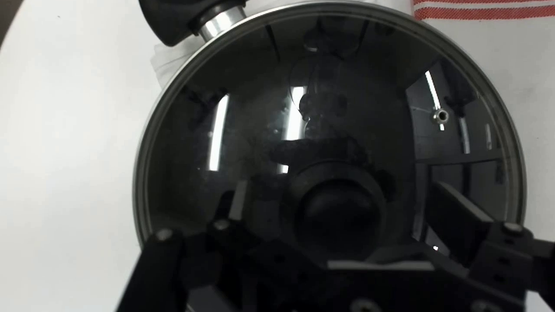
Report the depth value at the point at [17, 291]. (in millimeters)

approx. 344 mm

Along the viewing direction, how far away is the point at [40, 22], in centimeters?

approx. 31.6 cm

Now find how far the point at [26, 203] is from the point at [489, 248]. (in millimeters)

approx. 407 mm

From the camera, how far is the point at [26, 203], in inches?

approx. 13.2 in

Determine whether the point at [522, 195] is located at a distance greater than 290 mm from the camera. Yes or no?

no

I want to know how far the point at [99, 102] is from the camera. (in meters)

approx. 0.323 m

